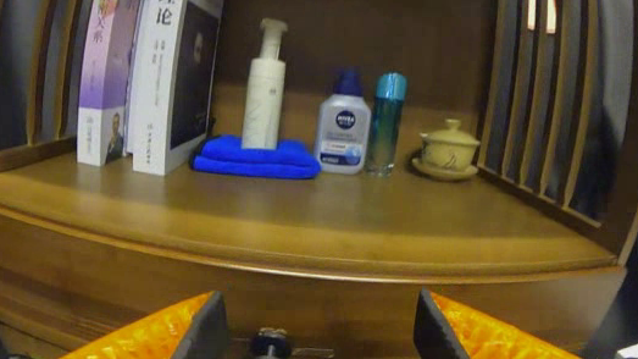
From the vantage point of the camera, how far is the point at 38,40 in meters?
0.29

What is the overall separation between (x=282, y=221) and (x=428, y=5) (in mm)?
445

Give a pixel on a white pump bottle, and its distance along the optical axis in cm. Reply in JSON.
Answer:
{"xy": [265, 88], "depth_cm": 45.5}

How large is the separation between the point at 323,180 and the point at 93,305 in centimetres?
28.1

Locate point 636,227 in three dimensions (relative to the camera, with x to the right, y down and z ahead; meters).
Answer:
(0.248, 0.052, 0.241)

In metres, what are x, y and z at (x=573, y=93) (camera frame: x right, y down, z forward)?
(0.276, -0.100, 0.360)

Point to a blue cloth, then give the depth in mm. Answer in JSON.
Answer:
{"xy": [256, 158], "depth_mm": 417}

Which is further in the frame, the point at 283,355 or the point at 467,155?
the point at 467,155

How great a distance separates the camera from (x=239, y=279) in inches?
9.01

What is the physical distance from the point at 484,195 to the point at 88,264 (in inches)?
15.76

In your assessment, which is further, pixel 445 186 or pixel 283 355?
pixel 445 186

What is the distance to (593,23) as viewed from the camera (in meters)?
0.30

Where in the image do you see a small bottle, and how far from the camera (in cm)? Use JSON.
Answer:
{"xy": [343, 132], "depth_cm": 46.4}

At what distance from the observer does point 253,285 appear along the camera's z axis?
23.0cm

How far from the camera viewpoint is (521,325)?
0.24 meters

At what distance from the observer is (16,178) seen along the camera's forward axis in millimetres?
277

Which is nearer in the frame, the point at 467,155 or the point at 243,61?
the point at 467,155

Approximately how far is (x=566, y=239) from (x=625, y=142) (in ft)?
0.35

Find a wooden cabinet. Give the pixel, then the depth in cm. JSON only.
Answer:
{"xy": [300, 259], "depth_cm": 24.3}

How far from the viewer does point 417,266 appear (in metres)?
0.24

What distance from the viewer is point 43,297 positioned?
235 mm

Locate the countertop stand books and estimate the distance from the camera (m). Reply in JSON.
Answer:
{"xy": [154, 58], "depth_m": 0.339}

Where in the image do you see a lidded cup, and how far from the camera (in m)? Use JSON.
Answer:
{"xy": [448, 149], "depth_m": 0.483}
